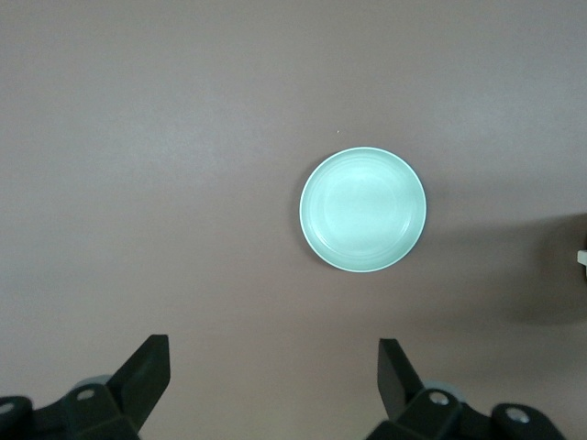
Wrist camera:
Please report the distance between the lens and the green plate at pixel (363, 199). Answer in inches. Digits only.
Answer: 21.0
Judging by the image, how wide do you think the green plate at pixel (363, 199) is? Answer in inches. Digits only.
Answer: 7.2
